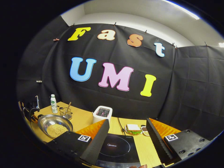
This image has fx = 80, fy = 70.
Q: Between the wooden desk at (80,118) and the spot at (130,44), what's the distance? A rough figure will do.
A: About 113cm.
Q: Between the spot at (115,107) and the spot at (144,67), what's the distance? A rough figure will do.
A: About 67cm.
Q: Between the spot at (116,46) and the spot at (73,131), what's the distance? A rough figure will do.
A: About 108cm.
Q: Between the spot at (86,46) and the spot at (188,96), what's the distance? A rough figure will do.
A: About 150cm.
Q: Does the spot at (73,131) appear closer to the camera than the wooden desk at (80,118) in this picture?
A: Yes.
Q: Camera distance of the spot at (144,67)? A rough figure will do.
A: About 88cm.
